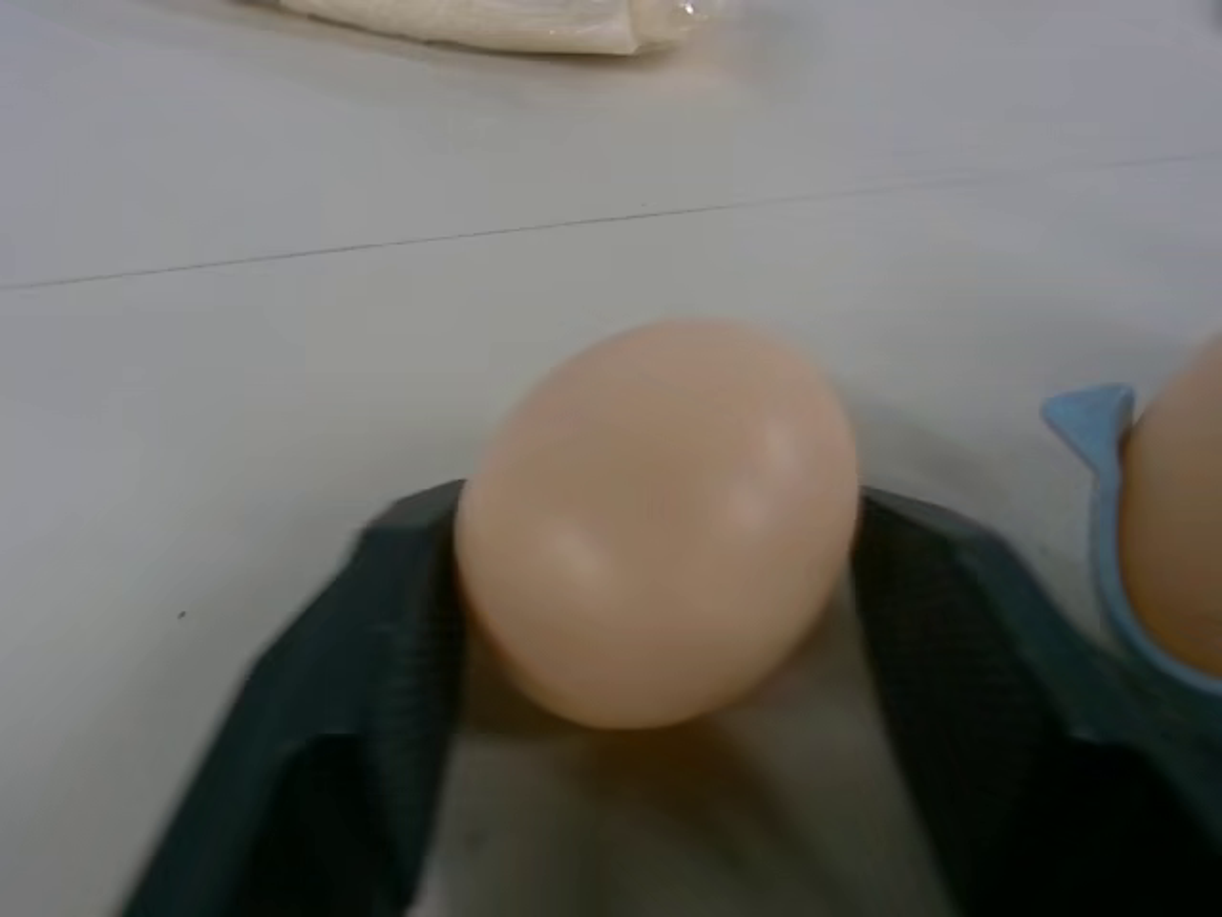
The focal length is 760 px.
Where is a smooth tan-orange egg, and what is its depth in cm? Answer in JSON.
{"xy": [653, 522], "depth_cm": 7.3}
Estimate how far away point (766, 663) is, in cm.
7.7
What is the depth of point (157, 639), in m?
0.09
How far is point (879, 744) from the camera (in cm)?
8.4
